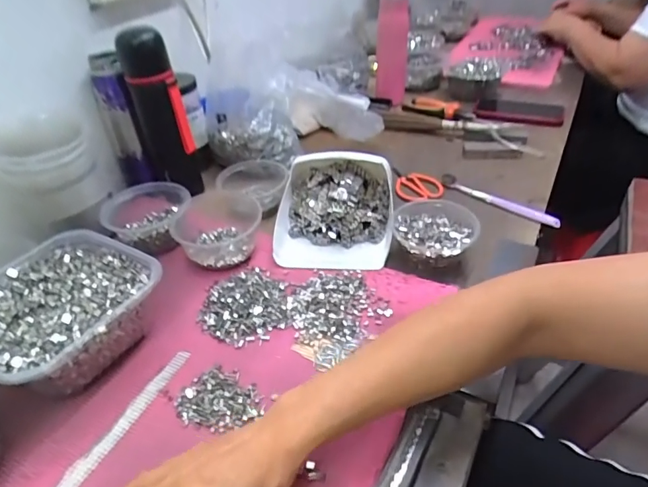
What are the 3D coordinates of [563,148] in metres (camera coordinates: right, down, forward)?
(0.419, -0.166, 0.794)

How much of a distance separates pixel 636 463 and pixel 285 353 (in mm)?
1065

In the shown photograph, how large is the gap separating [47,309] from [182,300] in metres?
0.14

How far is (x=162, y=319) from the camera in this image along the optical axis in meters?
0.52

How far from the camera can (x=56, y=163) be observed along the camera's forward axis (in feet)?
1.83

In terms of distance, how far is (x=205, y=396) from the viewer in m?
0.43

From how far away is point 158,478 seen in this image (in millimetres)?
334

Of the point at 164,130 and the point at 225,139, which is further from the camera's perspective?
the point at 225,139

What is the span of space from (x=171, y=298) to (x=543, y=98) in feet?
2.83

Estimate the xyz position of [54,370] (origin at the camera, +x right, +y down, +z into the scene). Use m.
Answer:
(-0.240, 0.113, 0.403)

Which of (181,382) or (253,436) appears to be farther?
(181,382)

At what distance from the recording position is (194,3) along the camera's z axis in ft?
2.62

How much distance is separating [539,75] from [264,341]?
968 millimetres

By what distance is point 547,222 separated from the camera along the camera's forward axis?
0.63 meters

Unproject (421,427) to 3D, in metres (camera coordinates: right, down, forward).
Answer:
(0.081, 0.154, 0.377)

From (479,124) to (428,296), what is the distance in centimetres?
46.7

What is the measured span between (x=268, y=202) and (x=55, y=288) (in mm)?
303

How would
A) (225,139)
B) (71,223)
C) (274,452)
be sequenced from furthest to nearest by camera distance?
(225,139)
(71,223)
(274,452)

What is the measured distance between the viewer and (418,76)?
1084 mm

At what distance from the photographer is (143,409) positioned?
42.9cm

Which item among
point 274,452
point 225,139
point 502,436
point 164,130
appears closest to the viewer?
point 274,452

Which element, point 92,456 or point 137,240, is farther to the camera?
point 137,240

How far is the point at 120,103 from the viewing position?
0.65 metres
